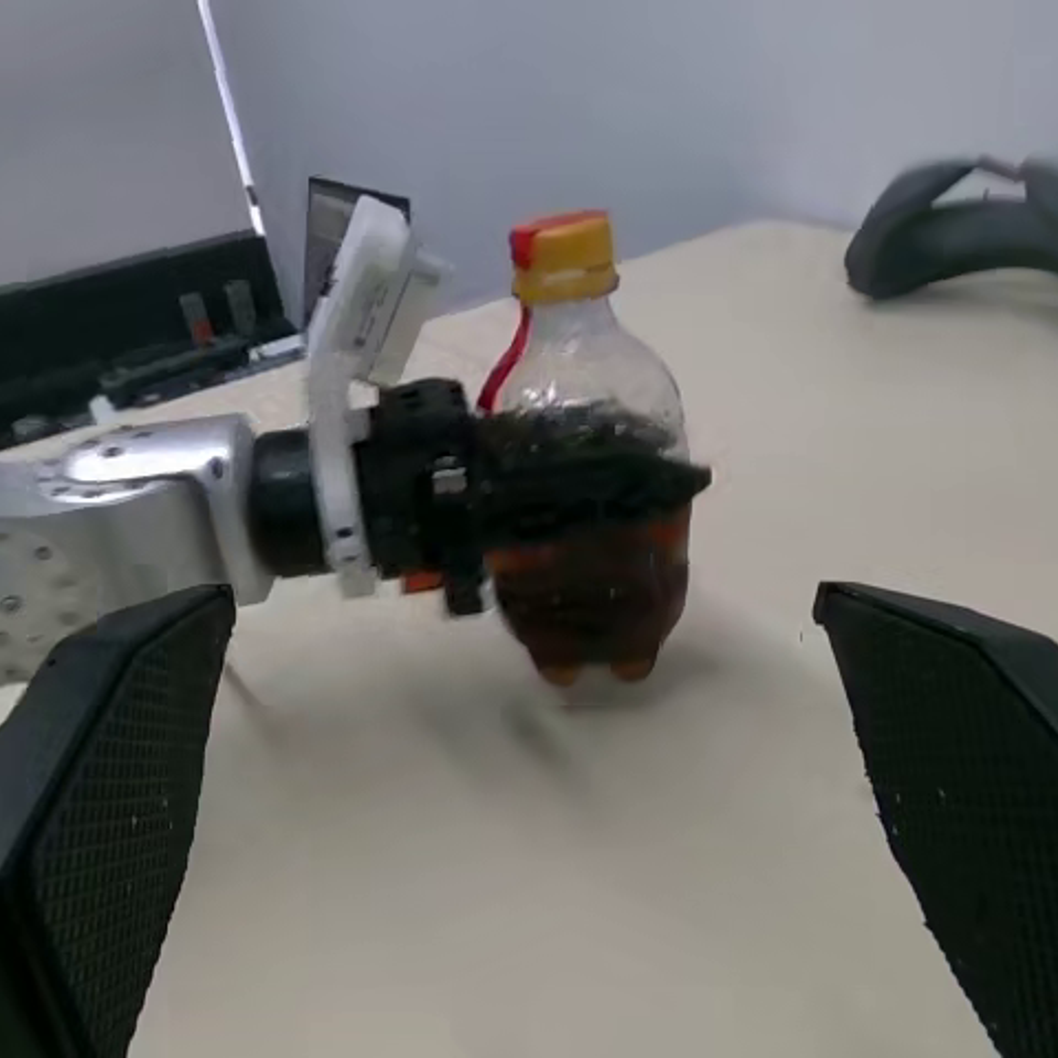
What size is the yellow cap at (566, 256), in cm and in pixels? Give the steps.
Real size ~ 2.9 cm
Endpoints: (515, 263), (614, 251)
Size in the image = sqrt((614 - 515)**2 + (263 - 251)**2) = 100 px
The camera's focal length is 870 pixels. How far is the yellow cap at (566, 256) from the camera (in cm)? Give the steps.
Depth = focal length * real size / size in the image = 870 * 2.9 / 100 = 25.2 cm
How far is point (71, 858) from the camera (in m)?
0.06
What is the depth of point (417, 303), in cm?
23.2
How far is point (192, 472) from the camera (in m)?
0.24
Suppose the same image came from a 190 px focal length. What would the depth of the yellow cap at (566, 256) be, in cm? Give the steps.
Depth = focal length * real size / size in the image = 190 * 2.9 / 100 = 5.5 cm
